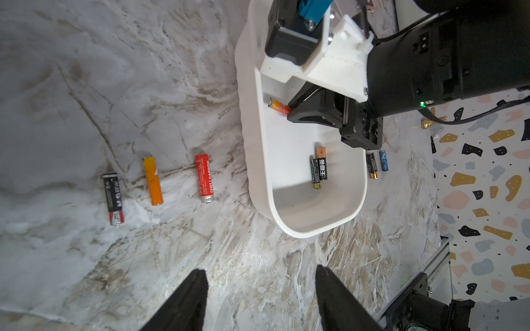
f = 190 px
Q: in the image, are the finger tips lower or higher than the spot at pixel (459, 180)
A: lower
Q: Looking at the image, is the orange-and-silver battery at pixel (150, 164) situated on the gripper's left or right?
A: left
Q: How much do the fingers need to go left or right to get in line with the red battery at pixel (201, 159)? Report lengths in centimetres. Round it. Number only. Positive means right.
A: -6
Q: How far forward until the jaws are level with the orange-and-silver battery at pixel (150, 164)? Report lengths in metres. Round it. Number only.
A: 0.10
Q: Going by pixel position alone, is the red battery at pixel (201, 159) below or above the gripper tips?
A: above
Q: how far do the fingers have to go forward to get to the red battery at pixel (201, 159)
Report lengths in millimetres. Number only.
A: 116
